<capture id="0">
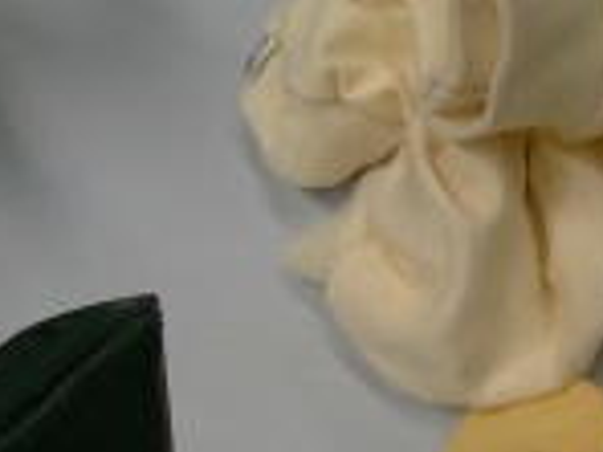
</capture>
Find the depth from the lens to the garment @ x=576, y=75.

20.6 cm

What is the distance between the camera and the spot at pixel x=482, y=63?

20.3 cm

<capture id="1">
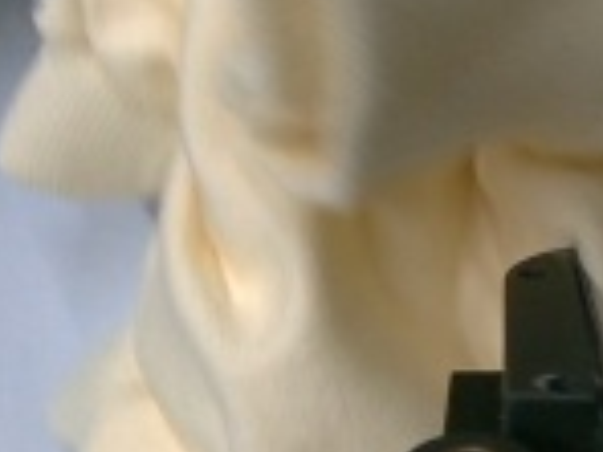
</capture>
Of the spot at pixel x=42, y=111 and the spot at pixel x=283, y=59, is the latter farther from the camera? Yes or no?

no

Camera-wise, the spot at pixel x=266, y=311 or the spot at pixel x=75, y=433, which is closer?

the spot at pixel x=266, y=311

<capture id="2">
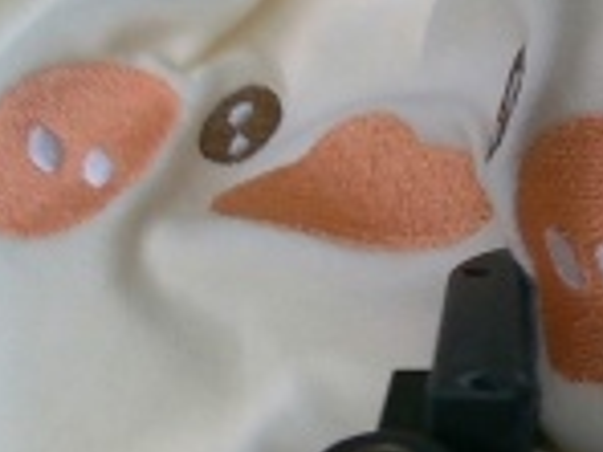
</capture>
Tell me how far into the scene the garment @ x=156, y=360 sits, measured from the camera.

10.3 cm

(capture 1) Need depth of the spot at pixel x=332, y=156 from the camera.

9.7 cm

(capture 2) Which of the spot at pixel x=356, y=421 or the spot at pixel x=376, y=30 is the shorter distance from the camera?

the spot at pixel x=356, y=421

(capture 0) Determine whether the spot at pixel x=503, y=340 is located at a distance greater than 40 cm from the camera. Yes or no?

no

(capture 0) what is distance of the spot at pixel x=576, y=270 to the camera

21.2 cm

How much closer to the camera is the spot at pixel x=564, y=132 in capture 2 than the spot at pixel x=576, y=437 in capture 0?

10.5 cm

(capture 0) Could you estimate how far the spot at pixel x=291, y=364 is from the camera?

25.5 cm

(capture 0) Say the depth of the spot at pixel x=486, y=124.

20.9 cm

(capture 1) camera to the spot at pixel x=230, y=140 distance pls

11.1 cm

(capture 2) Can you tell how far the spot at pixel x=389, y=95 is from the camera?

11.4 cm

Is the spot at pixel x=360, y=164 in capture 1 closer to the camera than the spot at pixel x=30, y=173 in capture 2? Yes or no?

yes

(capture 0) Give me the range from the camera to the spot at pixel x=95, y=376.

7.8 cm

